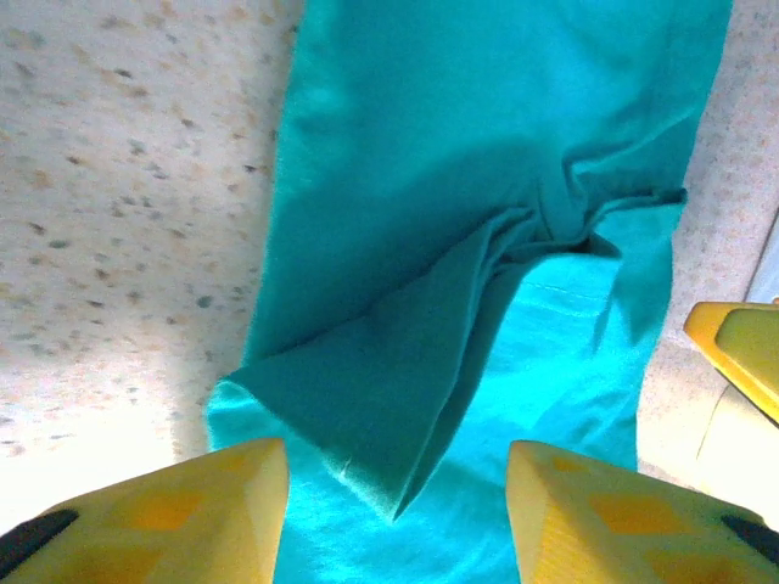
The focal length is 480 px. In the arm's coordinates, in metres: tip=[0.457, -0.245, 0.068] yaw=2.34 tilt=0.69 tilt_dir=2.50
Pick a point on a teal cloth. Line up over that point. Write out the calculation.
Teal cloth: at (485, 155)
Where the gripper would land: (387, 458)
Offset right in the image ≈ 0.068 m
Offset up in the image ≈ 0.052 m
Image right, in the arm's axes = (cos(yaw), sin(yaw)) = (cos(2.34), sin(2.34)) = (-0.696, 0.718)
Image up, in the arm's axes = (-sin(yaw), cos(yaw)) = (-0.718, -0.696)
Move = offset right × image right + offset up × image up = 0.068 × (-0.696, 0.718) + 0.052 × (-0.718, -0.696) = (-0.085, 0.013) m
New position = tip + move = (0.457, -0.245) + (-0.085, 0.013) = (0.372, -0.232) m
Length of the move = √((-0.085)² + 0.013²) = 0.086 m
Lined up before moving (within 0.02 m)? 0.086 ≥ 0.02, so no
